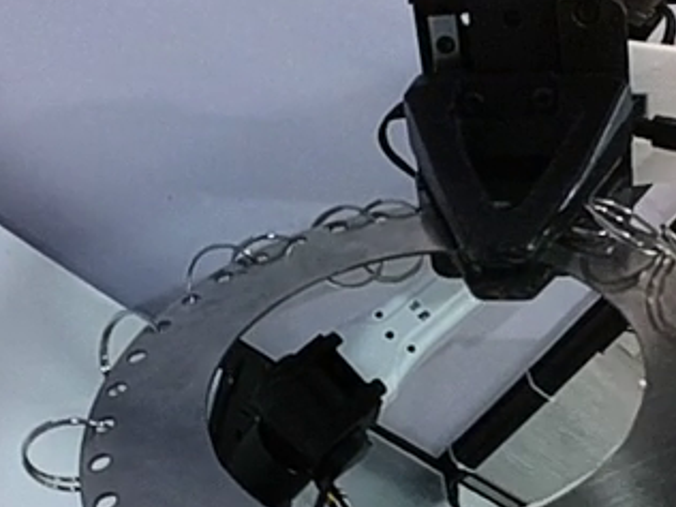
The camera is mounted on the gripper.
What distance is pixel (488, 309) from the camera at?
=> 74.5 cm
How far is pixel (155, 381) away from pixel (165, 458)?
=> 2.4 cm
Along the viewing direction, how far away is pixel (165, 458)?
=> 12.7 cm
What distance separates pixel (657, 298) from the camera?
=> 14.4 cm
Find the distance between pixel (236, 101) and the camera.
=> 65.5 cm
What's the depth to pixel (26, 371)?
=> 52.1 cm
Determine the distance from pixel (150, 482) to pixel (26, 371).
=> 45.0 cm
